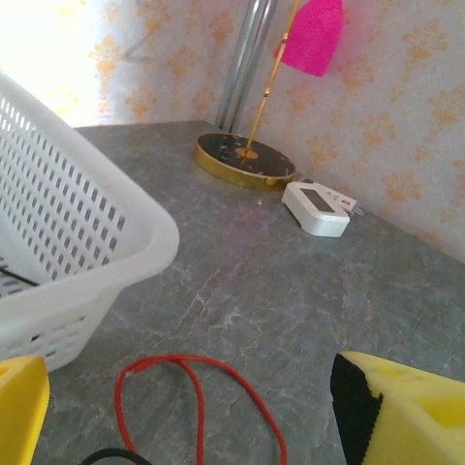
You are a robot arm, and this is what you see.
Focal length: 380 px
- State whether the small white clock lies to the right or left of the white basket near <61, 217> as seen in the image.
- right
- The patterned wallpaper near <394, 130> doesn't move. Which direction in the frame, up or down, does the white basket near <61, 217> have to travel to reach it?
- up
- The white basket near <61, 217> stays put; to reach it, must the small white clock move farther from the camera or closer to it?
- closer
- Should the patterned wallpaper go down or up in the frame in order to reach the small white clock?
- down
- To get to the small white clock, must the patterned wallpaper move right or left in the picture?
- left
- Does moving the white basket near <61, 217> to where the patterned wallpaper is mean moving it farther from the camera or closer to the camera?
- farther
